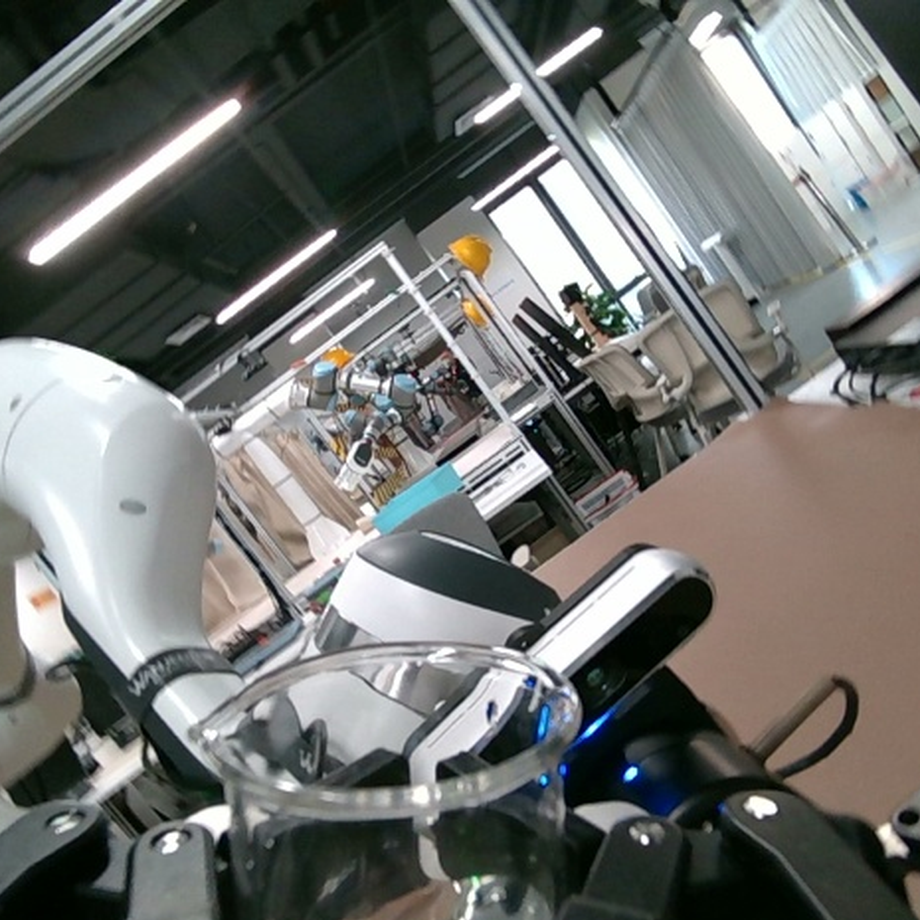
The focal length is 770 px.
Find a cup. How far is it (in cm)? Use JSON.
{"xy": [384, 812], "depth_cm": 10.0}
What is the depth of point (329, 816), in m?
0.10
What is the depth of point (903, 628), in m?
0.57
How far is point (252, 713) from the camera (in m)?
0.13
